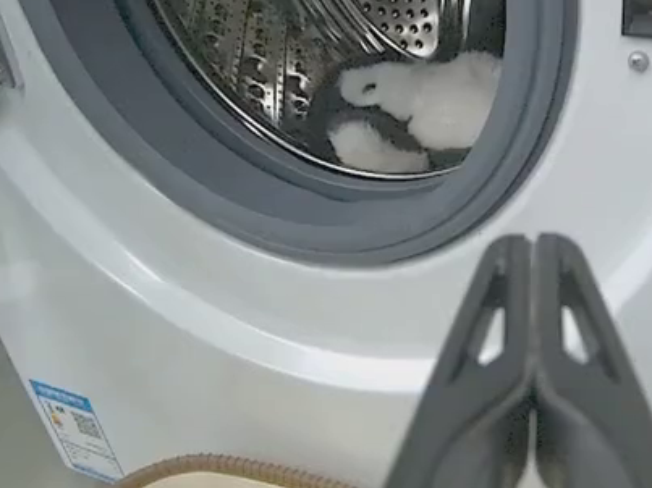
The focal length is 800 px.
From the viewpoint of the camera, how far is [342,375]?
51.4cm

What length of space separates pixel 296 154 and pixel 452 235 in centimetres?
18.7

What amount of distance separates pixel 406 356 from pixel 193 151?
0.630 ft

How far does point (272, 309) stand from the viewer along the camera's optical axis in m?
0.539

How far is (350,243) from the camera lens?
47.1cm

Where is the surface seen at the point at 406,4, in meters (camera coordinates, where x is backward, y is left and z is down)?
(-0.780, -0.079, -0.238)

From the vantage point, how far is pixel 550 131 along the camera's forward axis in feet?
1.195

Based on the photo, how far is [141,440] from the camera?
2.255ft

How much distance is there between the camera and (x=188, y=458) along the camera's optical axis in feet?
1.966

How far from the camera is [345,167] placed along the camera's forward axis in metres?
0.561

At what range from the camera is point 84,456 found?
2.487ft

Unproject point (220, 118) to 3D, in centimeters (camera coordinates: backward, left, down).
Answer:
(-57.5, 7.0, -8.7)

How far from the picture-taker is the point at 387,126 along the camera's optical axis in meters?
0.569

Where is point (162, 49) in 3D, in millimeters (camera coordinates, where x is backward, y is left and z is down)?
(-566, 106, -131)

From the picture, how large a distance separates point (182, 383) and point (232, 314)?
0.263 feet
